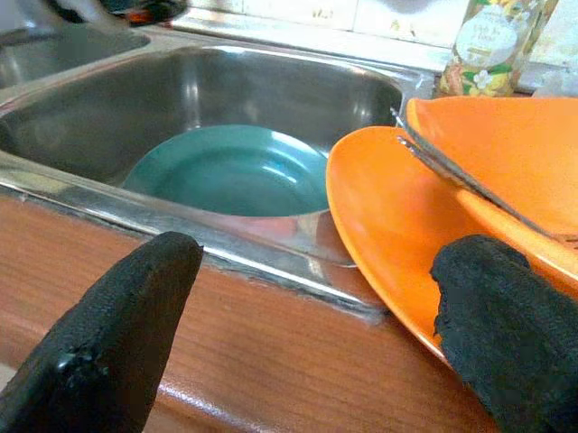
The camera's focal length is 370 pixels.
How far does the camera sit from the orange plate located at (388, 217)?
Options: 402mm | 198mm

198mm

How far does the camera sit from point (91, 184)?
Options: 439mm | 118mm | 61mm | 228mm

228mm

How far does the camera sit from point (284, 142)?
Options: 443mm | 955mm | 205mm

443mm

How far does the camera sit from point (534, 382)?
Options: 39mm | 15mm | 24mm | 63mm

63mm

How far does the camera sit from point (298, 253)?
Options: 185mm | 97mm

185mm

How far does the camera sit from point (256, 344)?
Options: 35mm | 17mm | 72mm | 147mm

147mm

